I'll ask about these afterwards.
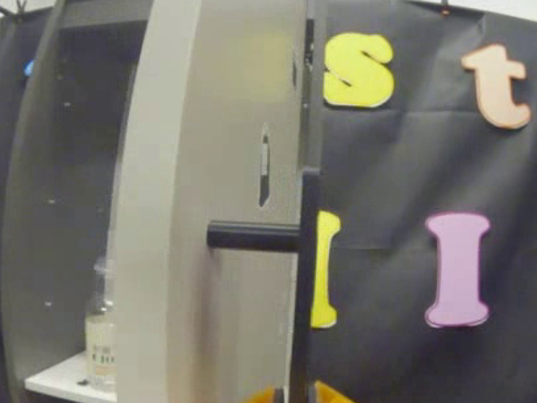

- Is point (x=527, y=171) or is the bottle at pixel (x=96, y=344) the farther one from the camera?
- point (x=527, y=171)
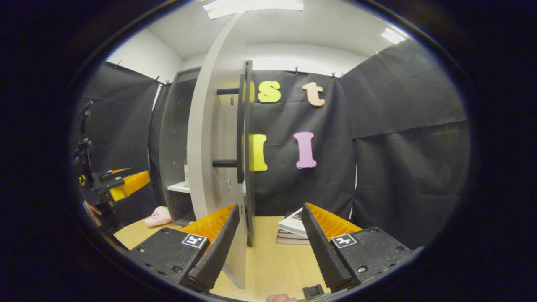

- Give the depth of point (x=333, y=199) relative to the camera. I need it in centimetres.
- about 90.0cm
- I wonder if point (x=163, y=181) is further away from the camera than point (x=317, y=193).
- no
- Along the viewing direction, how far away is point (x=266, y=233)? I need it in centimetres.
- about 60.7cm
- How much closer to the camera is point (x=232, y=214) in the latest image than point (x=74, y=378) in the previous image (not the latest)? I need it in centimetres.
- 36.9cm
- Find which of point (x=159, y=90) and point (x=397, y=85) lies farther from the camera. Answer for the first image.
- point (x=397, y=85)
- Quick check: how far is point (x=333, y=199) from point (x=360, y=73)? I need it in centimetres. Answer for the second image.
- about 123.4cm
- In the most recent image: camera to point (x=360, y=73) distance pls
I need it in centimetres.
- about 75.5cm
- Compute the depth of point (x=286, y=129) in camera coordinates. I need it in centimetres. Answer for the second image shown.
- about 95.8cm
